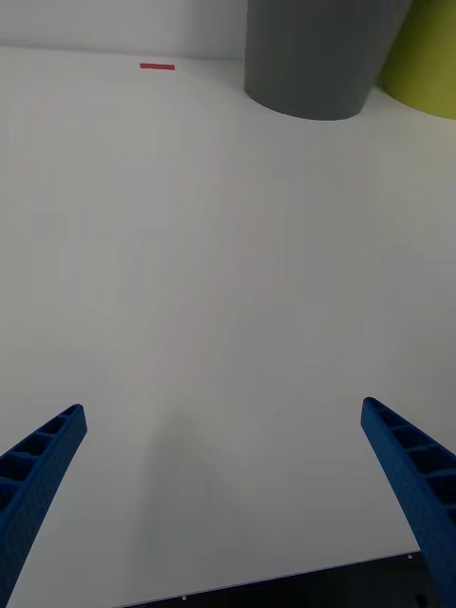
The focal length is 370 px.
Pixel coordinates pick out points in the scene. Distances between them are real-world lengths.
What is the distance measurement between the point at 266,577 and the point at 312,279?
7.03 inches

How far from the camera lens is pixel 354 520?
0.559ft

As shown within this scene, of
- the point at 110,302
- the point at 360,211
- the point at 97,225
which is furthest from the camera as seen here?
the point at 360,211

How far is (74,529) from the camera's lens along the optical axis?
158 mm

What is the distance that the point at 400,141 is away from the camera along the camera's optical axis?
1.394 ft

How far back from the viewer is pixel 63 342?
0.707 feet

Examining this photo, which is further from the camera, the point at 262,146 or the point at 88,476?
the point at 262,146

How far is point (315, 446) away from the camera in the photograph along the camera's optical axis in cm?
19.0

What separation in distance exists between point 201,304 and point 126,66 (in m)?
0.412

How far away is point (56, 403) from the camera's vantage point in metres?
0.192

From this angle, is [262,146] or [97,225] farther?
[262,146]

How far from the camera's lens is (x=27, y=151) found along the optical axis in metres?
0.338

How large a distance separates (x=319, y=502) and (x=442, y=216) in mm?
280

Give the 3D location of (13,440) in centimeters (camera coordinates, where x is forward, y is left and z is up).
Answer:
(17.9, 10.3, -6.5)

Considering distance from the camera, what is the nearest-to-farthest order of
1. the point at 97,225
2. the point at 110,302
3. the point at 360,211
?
the point at 110,302
the point at 97,225
the point at 360,211

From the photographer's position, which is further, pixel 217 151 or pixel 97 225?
pixel 217 151

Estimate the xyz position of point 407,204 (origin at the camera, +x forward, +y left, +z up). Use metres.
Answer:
(0.340, -0.165, 0.093)

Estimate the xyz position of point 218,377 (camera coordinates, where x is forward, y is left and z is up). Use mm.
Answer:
(210, 5, -40)

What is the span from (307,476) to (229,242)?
6.71 inches

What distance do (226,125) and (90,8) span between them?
26.2cm

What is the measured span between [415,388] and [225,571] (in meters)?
0.143

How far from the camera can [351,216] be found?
12.61 inches

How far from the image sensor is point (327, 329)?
0.239 metres
